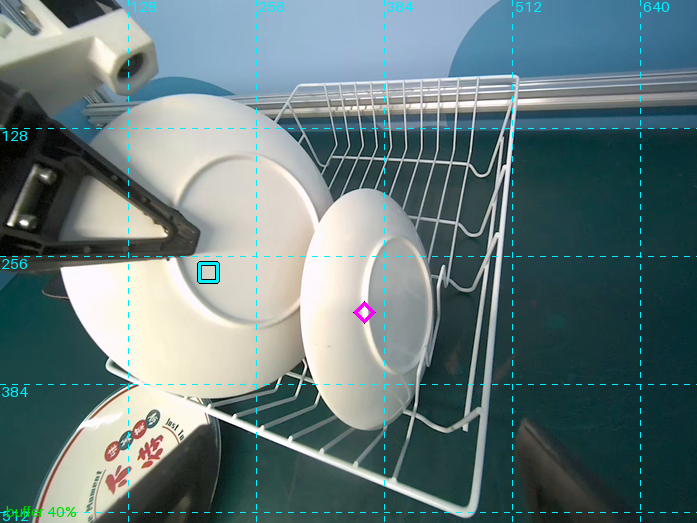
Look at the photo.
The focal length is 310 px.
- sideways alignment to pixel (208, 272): 4 inches left.
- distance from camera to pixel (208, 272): 8 inches.
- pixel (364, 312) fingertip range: 6 inches.
